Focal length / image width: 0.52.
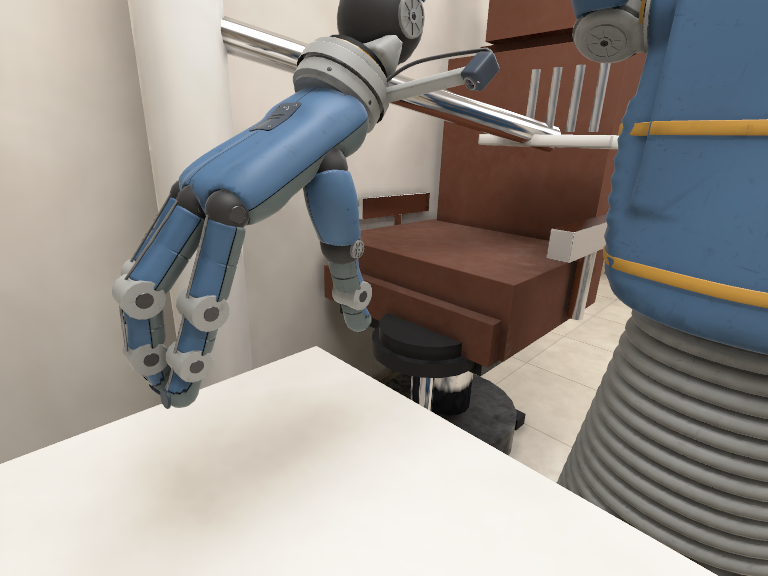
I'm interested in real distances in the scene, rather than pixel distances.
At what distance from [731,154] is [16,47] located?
4.188ft

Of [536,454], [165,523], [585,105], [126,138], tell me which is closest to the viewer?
[165,523]

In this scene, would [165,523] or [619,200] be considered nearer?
[165,523]

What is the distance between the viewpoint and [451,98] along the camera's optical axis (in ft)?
3.398

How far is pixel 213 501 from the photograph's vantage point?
39.7 centimetres

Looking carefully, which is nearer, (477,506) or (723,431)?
(477,506)

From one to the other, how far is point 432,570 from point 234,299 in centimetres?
81.4

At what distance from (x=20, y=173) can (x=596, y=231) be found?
138.3cm

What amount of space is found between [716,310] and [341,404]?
1.827ft

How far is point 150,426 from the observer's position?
0.497 metres

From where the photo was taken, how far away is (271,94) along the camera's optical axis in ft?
3.978

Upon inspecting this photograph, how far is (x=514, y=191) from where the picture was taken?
155.8 centimetres

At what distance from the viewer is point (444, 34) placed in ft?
5.438

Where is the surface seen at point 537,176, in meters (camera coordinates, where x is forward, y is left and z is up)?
(1.485, -0.552, 0.401)

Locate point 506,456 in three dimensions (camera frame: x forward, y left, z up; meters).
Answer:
(0.469, -0.139, -0.191)

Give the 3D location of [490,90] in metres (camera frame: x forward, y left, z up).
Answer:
(1.541, -0.397, 0.737)

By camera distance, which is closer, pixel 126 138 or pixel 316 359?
pixel 316 359

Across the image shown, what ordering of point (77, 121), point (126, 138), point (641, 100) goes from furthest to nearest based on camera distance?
point (126, 138)
point (77, 121)
point (641, 100)

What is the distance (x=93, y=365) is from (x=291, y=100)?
1.035 metres

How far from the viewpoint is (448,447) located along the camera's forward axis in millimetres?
480

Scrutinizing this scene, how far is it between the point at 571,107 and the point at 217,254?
1108 mm

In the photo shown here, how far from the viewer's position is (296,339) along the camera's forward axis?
151.2cm

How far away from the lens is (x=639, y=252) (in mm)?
691
